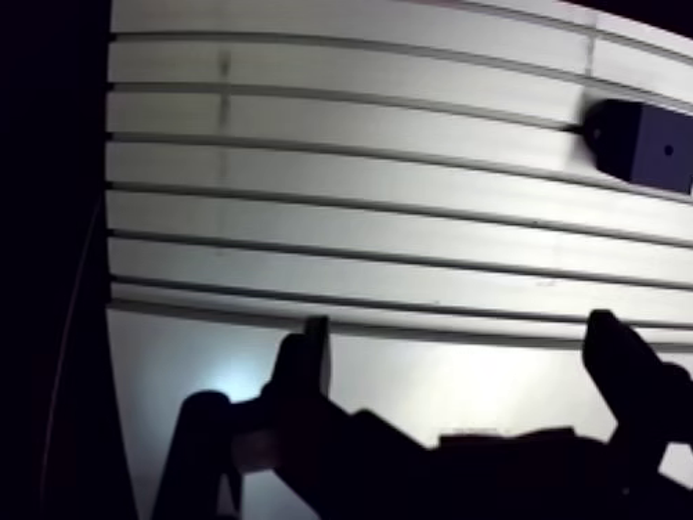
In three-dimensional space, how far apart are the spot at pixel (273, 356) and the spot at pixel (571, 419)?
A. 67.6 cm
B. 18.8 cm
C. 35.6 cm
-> C
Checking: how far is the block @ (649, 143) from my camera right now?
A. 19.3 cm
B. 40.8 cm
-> B
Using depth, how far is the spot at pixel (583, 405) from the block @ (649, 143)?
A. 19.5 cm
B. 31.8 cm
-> B
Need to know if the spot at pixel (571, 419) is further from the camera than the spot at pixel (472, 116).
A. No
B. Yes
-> B
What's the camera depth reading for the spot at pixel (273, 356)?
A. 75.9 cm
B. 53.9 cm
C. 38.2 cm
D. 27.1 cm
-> B
